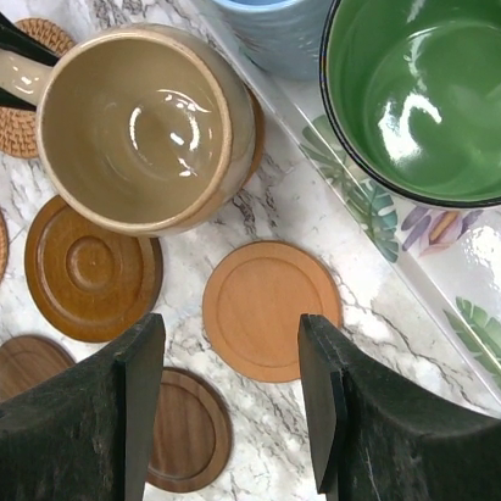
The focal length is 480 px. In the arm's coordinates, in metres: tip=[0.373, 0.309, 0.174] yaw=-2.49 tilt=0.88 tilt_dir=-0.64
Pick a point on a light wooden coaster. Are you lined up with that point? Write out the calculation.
Light wooden coaster: at (270, 311)
Spot straight below the gripper: (313, 281)
Error right in the image ≈ -0.027 m
Error up in the image ≈ -0.019 m
Image right, in the arm's axes = (cos(yaw), sin(yaw)) = (cos(-2.49), sin(-2.49)) = (-0.795, -0.606)
Image up, in the arm's axes = (-sin(yaw), cos(yaw)) = (0.606, -0.795)
Move = error right × image right + error up × image up = -0.027 × (-0.795, -0.606) + (-0.019) × (0.606, -0.795) = (0.010, 0.031) m
New position = tip + move = (0.373, 0.309) + (0.010, 0.031) = (0.383, 0.340) m
Length of the move = √(0.010² + 0.031²) = 0.033 m
Lined up (within 0.02 m)? 0.033 ≥ 0.02, so no
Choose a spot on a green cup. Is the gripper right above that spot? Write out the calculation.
Green cup: at (446, 78)
Spot straight below the gripper: (313, 281)
Error right in the image ≈ 0.074 m
Error up in the image ≈ 0.110 m
Image right, in the arm's axes = (cos(yaw), sin(yaw)) = (cos(-2.49), sin(-2.49)) = (-0.795, -0.606)
Image up, in the arm's axes = (-sin(yaw), cos(yaw)) = (0.606, -0.795)
Move = error right × image right + error up × image up = 0.074 × (-0.795, -0.606) + 0.110 × (0.606, -0.795) = (0.008, -0.132) m
New position = tip + move = (0.373, 0.309) + (0.008, -0.132) = (0.381, 0.177) m
Length of the move = √(0.008² + (-0.132)²) = 0.132 m
Lined up (within 0.02 m)? 0.132 ≥ 0.02, so no
